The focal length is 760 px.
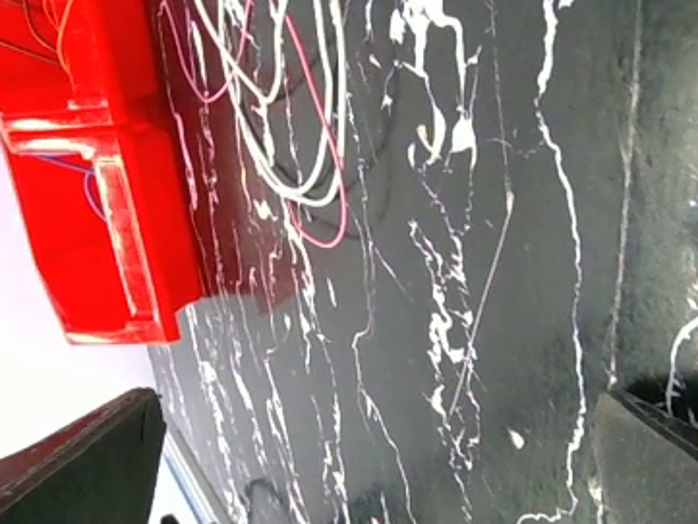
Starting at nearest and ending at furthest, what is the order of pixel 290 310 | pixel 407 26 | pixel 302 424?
pixel 407 26 → pixel 290 310 → pixel 302 424

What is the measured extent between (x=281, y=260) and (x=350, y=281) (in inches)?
2.58

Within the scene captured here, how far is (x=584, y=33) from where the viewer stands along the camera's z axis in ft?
0.427

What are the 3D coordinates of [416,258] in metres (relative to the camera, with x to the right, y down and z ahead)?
(0.018, -0.001, 0.204)

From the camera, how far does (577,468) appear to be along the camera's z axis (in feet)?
0.533

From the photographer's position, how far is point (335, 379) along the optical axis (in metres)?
0.287

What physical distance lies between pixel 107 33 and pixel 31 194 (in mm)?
193

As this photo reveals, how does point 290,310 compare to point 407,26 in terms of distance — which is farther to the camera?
point 290,310

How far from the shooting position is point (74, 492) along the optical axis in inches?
4.26

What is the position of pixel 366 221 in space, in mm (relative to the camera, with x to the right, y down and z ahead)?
(5, -12, 226)

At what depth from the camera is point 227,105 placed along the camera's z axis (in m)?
0.317

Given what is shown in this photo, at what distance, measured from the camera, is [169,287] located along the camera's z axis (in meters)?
0.425

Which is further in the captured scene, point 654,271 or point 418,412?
point 418,412

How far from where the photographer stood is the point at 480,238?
0.573 ft

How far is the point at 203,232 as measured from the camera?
1.344 ft

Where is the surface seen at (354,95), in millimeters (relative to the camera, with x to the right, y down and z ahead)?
(2, -46, 213)

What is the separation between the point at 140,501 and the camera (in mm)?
135

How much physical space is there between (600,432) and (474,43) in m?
0.083

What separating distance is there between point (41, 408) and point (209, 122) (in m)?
0.538

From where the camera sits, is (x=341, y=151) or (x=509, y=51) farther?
(x=341, y=151)

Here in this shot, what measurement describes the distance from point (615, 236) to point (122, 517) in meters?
0.098

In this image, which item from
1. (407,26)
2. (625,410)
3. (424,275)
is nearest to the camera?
(625,410)

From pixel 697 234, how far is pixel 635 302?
0.067 feet
